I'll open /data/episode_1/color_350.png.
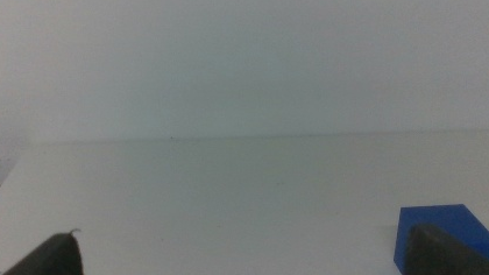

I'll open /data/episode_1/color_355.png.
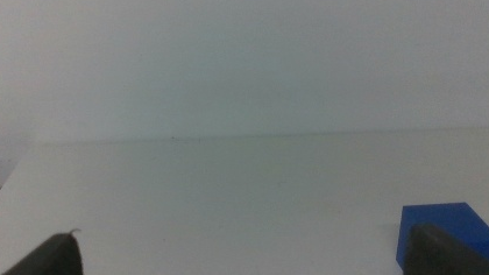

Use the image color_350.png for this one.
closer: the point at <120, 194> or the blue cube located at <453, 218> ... the blue cube located at <453, 218>
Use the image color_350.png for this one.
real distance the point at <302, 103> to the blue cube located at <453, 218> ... 27.7 centimetres
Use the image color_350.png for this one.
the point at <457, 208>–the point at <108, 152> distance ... 38.5 centimetres
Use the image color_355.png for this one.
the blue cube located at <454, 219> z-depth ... 39.5 centimetres
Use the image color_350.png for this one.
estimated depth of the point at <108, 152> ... 61.8 centimetres
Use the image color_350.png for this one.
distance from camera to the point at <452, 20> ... 60.9 centimetres
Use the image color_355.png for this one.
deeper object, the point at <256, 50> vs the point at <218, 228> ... the point at <256, 50>
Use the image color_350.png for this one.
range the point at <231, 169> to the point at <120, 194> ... 12.2 centimetres
